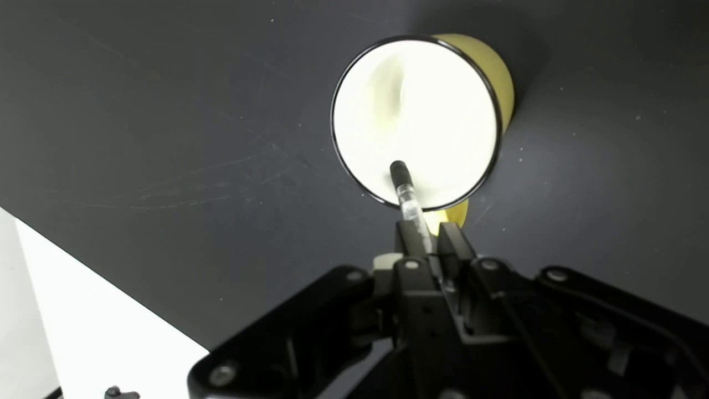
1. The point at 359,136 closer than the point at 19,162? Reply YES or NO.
YES
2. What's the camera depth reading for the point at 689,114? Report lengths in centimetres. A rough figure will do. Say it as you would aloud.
Twenty-four centimetres
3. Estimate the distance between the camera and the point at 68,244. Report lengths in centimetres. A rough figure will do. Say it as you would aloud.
Sixty-eight centimetres
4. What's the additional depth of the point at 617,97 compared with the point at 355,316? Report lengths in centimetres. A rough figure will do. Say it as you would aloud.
Thirteen centimetres
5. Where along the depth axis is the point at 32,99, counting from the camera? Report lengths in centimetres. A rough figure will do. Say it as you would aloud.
Fifty-four centimetres
